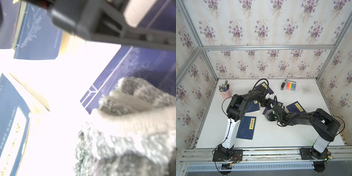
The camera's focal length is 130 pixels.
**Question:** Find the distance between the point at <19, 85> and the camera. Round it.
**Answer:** approx. 21 cm

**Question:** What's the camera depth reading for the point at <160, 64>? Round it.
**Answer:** approx. 9 cm

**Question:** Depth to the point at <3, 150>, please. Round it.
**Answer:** approx. 22 cm

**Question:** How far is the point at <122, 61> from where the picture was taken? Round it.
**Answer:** approx. 11 cm

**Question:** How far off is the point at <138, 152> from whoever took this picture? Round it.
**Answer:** approx. 6 cm

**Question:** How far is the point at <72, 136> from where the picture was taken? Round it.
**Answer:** approx. 14 cm

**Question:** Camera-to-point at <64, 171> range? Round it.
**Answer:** approx. 15 cm

